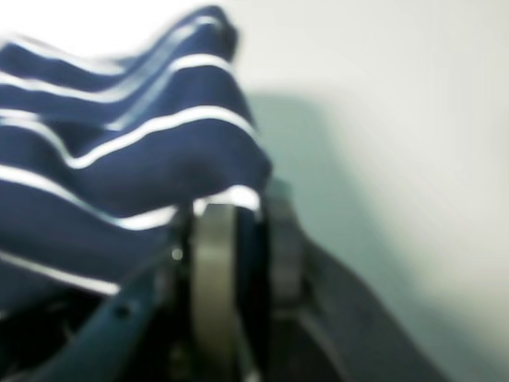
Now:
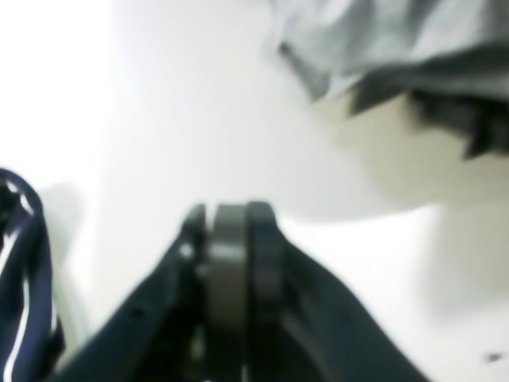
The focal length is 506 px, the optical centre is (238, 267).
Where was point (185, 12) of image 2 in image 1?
out of view
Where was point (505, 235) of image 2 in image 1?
out of view
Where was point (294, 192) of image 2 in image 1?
out of view
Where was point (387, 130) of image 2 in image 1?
out of view
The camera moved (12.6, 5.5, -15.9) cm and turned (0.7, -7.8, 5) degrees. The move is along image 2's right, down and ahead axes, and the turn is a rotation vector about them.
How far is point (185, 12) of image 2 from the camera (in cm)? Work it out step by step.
Same point in image 1: out of view, so can't triangulate
Estimated depth ≈ 43.7 cm
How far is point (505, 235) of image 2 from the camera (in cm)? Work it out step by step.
Same point in image 1: out of view, so can't triangulate
Estimated depth ≈ 29.9 cm
